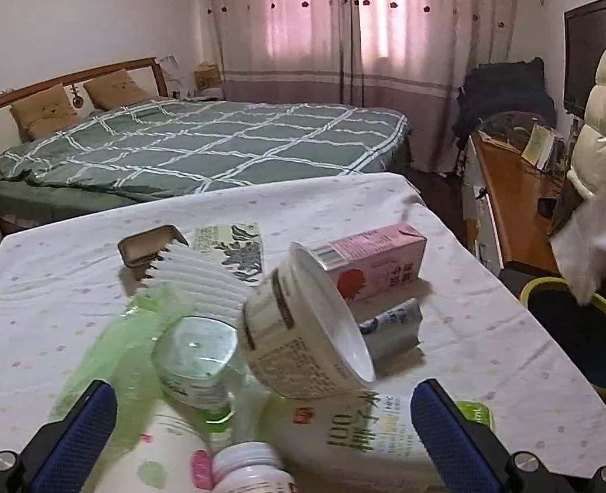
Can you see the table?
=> Yep.
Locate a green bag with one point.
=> (122, 351)
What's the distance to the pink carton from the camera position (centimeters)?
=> 33.0 centimeters.
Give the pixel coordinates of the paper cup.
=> (150, 492)
